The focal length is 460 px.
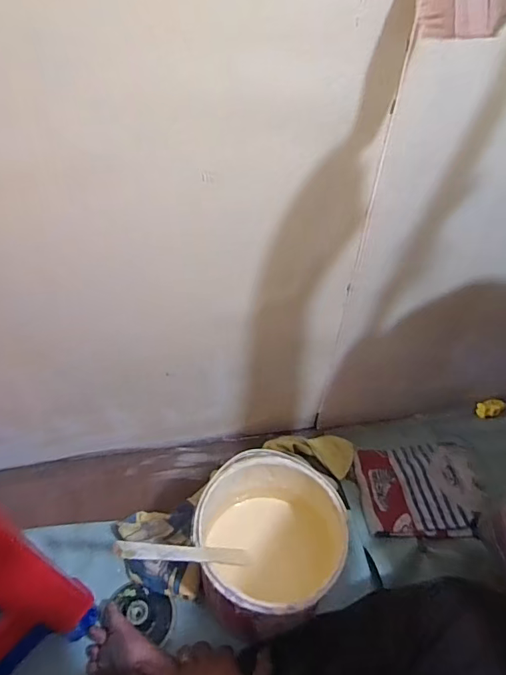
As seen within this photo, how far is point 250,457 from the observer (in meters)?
0.611

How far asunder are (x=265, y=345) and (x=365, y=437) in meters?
0.340

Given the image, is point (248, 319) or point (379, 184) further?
point (248, 319)

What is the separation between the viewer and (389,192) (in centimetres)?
54.7

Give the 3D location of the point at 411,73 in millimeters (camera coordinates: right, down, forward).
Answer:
(157, -262, 459)

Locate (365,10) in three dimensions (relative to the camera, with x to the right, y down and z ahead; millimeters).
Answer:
(100, -293, 414)

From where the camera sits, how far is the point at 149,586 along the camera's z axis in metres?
0.637

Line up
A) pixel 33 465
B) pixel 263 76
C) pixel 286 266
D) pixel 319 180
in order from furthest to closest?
1. pixel 33 465
2. pixel 286 266
3. pixel 319 180
4. pixel 263 76

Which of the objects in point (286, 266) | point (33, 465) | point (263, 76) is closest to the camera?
point (263, 76)

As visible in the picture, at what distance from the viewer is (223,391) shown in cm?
74.2

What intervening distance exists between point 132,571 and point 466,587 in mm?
432

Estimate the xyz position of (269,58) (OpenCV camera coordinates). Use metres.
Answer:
(0.015, -0.259, 0.429)

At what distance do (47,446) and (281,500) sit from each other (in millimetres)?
386

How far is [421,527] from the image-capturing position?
74.2 centimetres

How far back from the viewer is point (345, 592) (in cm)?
66.3

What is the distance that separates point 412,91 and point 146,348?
0.458 m

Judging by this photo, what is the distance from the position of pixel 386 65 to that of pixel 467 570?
66.7 cm

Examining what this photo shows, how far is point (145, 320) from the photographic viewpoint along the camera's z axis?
63.2cm

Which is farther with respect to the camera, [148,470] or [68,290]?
[148,470]

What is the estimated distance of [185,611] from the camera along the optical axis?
633mm

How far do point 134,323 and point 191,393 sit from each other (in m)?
0.166

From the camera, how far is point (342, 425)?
917mm

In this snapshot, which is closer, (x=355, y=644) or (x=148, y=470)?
(x=355, y=644)
